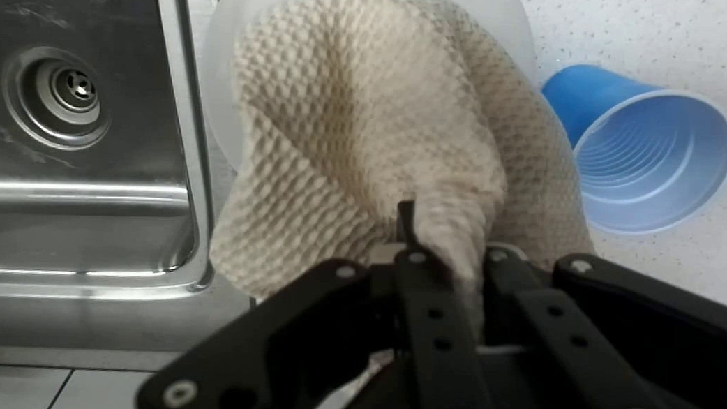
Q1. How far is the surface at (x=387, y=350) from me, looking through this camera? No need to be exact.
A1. 131 millimetres

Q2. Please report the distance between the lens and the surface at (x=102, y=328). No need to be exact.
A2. 474 millimetres

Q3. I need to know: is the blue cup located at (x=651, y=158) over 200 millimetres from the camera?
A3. yep

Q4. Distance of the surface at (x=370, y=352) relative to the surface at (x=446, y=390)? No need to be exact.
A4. 52 millimetres

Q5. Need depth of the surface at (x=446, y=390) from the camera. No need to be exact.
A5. 79 millimetres

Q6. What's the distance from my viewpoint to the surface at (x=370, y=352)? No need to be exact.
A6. 129 millimetres

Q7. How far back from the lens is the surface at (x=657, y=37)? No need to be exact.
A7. 375 millimetres

